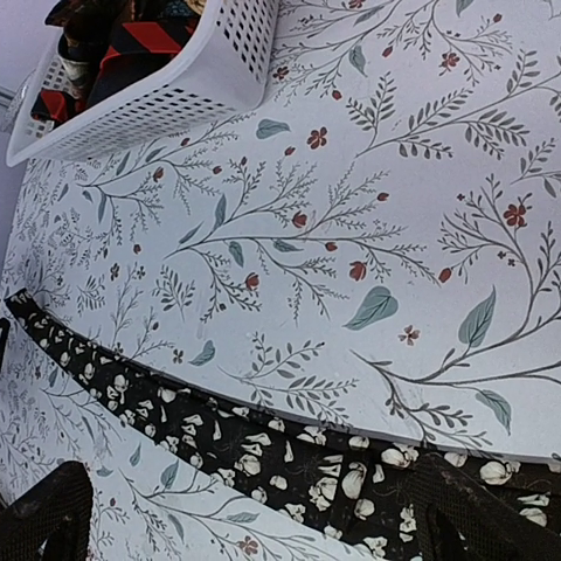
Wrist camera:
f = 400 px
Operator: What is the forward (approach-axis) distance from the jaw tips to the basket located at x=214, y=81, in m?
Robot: 0.216 meters.
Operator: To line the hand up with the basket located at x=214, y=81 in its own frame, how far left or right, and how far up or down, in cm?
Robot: 2.2 centimeters to the left / 10.2 centimeters up.
